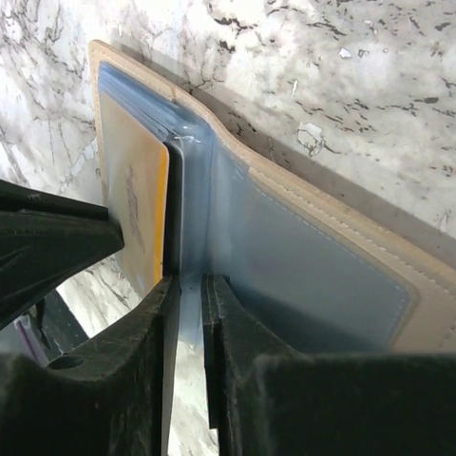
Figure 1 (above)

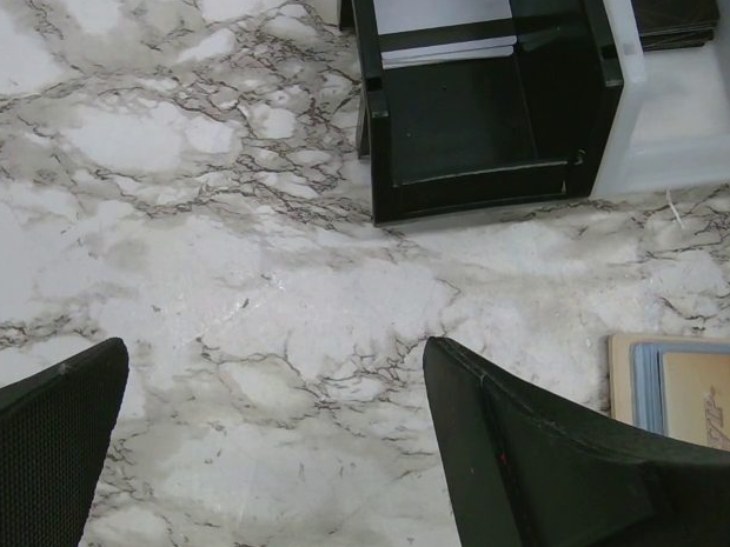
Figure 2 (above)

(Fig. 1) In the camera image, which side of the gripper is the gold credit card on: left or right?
Left
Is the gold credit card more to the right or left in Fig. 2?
Right
